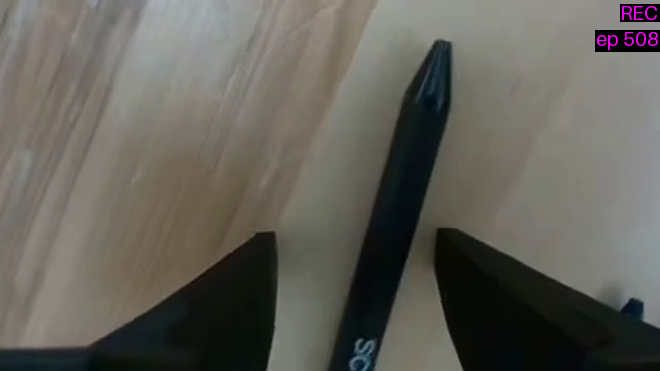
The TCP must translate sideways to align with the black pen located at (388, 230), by 7 millimetres right.
